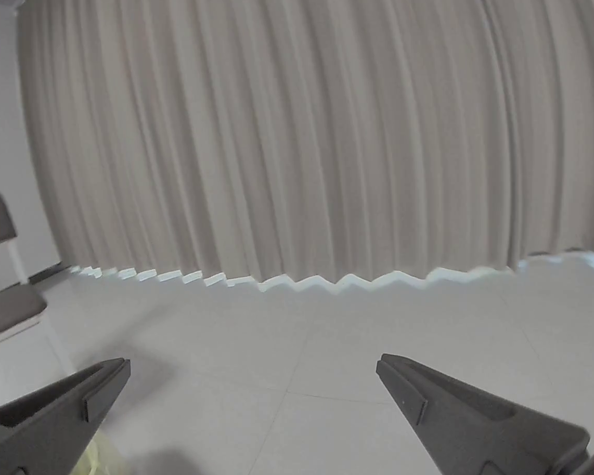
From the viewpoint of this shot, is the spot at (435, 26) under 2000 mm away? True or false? True.
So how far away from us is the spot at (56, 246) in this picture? 2014 mm.
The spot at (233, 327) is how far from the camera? 1103 mm.
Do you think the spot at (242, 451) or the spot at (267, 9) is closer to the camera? The spot at (242, 451).
